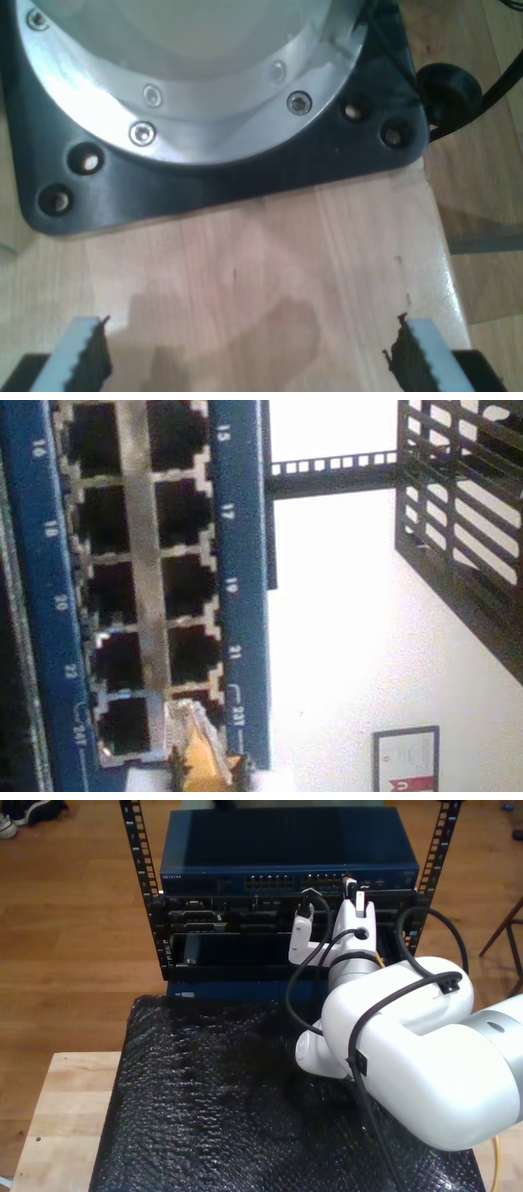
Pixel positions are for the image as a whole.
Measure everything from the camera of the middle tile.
### If I'm looking through this camera, how far away is the surface at [453, 776]? Give it in inches. Reply in plain English.
Measured from the camera, the surface at [453, 776] is 141.5 inches away.

### Looking at this photo, what's the depth of the surface at [304, 678]? Give it in inches. Reply in plain English.
From where the picture was taken, the surface at [304, 678] is about 126.4 inches away.

### Which is closest to the camera between the surface at [489, 565] and the surface at [103, 625]? Reply in plain English.
Of the surface at [489, 565] and the surface at [103, 625], the one in front from the camera's view is the surface at [103, 625].

### How far off is the surface at [310, 551] from whoever took this picture? Give it in inches. Reply in plain English.
Along the camera's viewing axis, the surface at [310, 551] is 117.5 inches out.

### The surface at [403, 479] — depth? Give it in inches. Reply in plain English.
In this image, the depth of the surface at [403, 479] is roughly 23.1 inches.

### If you stretched a string from the surface at [403, 479] straight to the surface at [453, 776], how long would it be? Give it in inches. Reply in plain English.
A straight line from the surface at [403, 479] to the surface at [453, 776] would be 125.8 inches long.

